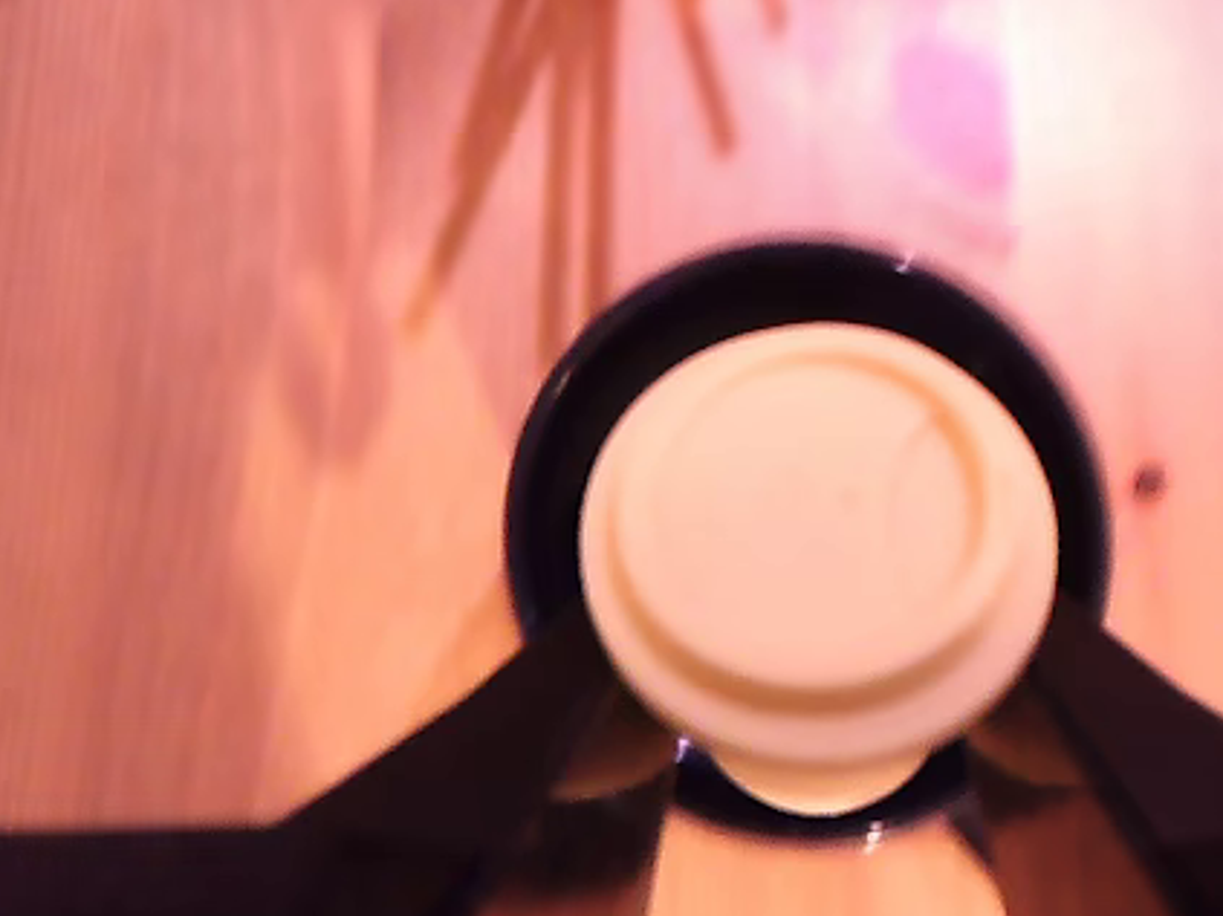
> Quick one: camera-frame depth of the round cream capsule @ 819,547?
3.6 in, roughly.
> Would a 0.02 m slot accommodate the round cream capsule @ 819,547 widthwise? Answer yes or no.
no
